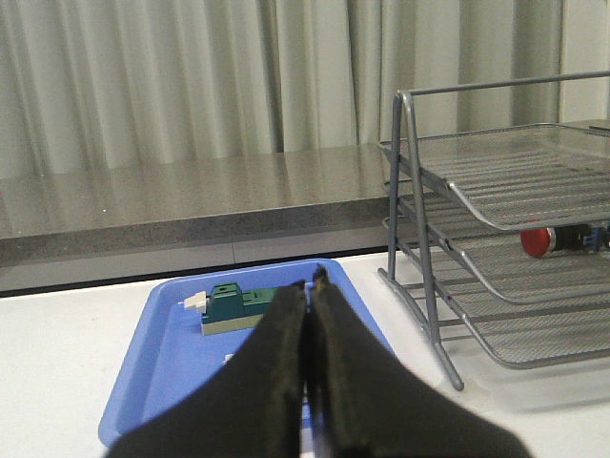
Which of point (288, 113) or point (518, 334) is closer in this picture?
point (518, 334)

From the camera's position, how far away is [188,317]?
60.4 centimetres

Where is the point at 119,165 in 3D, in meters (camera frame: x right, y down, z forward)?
(-0.500, -0.114, 1.260)

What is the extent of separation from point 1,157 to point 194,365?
1.018 m

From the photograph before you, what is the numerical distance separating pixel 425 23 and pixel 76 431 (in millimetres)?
1197

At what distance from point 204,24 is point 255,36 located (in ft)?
0.422

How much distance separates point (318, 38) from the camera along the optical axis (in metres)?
1.202

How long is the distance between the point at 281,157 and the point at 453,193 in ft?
2.717

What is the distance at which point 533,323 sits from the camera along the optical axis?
0.477m

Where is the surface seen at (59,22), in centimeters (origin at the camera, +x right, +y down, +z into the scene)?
(-61.8, -46.5, 118.2)

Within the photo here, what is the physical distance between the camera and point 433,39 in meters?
1.251

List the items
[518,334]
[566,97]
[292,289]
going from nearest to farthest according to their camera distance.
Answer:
[292,289], [518,334], [566,97]

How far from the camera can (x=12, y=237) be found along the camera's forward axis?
27.93 inches

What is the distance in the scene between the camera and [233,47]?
122.1 centimetres

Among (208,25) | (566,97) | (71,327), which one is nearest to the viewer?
(71,327)

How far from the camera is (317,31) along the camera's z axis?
119.7 centimetres

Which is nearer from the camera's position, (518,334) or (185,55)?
(518,334)

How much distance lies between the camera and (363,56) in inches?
48.38

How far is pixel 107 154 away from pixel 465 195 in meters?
1.075

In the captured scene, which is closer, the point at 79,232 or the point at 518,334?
the point at 518,334

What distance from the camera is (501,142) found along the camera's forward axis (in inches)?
27.69

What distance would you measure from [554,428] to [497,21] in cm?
114.1

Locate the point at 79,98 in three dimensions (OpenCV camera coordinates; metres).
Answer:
(-0.590, -0.285, 1.229)
